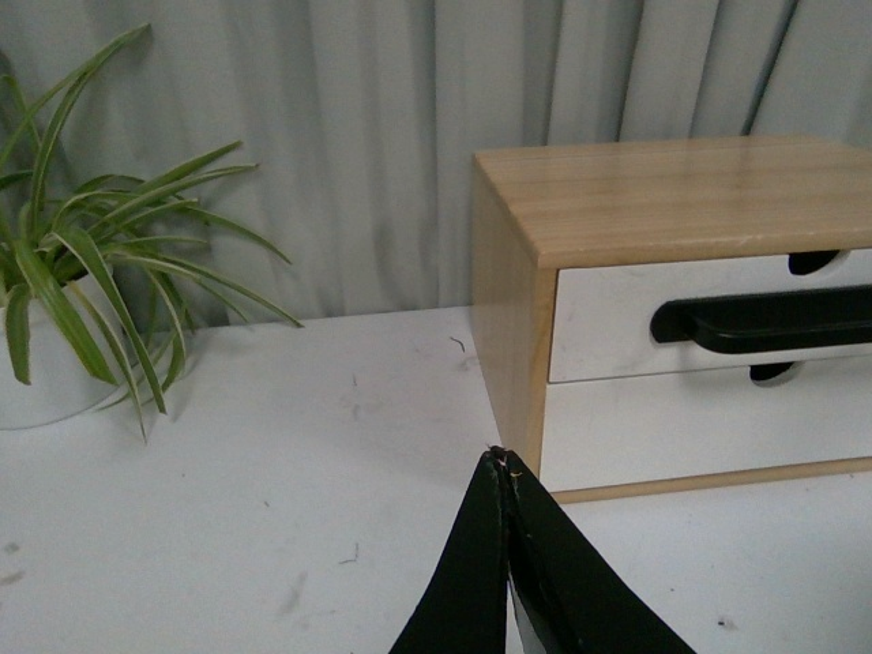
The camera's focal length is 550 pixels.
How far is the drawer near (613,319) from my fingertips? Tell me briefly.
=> 24.8cm from the fingertips.
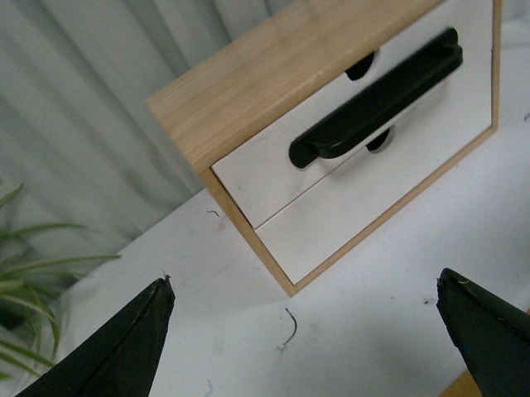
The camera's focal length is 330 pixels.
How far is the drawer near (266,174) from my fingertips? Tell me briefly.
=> 19.0cm from the fingertips.
